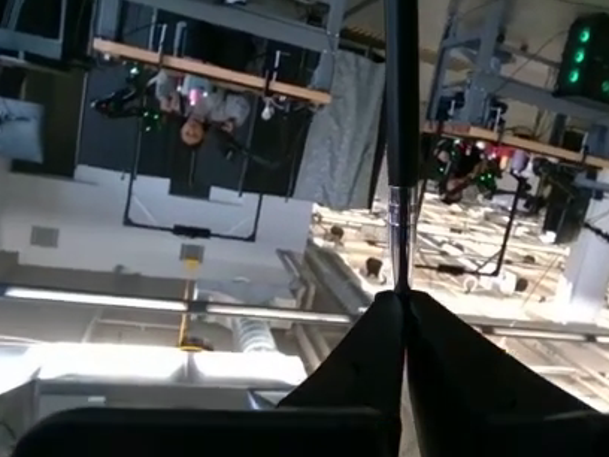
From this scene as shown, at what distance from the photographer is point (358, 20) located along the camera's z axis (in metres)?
3.951

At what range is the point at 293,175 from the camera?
5118mm

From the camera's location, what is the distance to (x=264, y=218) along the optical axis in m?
5.229

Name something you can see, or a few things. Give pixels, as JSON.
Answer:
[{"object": "thin paintbrush", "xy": [396, 121]}]

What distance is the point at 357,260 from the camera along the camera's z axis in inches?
222.07

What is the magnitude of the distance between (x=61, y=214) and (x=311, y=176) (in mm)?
2503

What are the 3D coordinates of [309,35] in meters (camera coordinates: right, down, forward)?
(0.035, -1.099, 2.753)

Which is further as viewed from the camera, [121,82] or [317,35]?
[121,82]

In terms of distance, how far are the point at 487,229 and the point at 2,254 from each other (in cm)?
497.4

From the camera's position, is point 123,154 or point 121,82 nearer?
point 121,82

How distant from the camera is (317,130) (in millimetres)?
5078

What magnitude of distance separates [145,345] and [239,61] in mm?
2063

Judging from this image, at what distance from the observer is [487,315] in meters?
4.745

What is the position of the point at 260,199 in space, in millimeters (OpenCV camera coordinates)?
(-429, -293, 4943)

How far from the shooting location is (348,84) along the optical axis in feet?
16.184

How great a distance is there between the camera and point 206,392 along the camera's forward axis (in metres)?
2.974

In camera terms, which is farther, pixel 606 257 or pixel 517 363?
pixel 606 257

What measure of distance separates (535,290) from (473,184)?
2138mm
